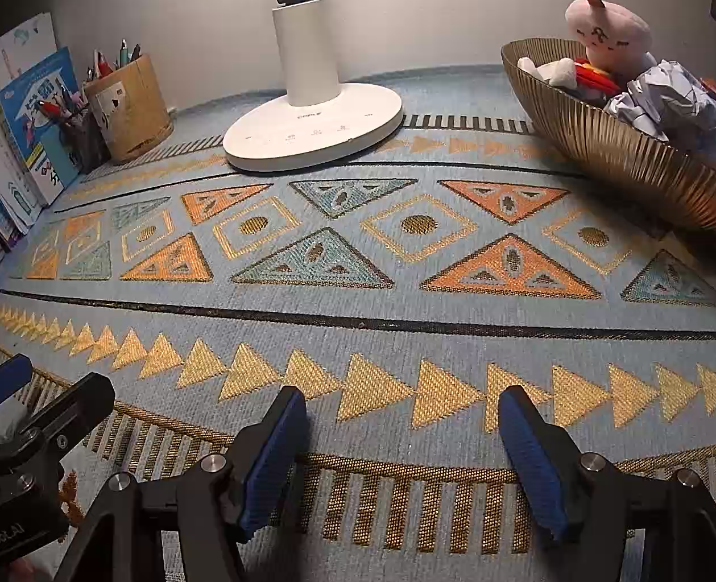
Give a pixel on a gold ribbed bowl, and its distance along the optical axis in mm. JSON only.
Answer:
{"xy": [652, 172], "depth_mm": 112}

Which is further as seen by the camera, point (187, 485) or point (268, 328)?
point (268, 328)

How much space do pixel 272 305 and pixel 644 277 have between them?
0.193 metres

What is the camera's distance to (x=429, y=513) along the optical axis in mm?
97

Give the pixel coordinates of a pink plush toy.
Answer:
(612,32)

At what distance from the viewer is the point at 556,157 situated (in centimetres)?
21.6

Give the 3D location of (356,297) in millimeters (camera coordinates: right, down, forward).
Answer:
(-1, 3, 160)

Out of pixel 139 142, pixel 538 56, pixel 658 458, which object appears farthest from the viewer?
pixel 139 142

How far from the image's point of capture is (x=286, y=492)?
0.109m

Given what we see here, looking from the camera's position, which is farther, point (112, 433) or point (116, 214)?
point (116, 214)

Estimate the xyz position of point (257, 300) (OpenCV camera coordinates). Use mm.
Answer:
(-50, 4, 169)

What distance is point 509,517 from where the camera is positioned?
90 mm

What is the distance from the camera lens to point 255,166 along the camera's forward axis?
0.240 meters

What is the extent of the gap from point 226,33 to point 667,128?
0.428m

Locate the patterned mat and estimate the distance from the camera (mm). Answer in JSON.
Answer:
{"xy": [396, 308], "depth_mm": 152}

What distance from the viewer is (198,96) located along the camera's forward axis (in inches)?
14.76

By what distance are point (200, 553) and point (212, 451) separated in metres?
0.083

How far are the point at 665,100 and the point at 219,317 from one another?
262mm

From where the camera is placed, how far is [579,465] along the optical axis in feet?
0.209

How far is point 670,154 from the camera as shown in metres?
0.095
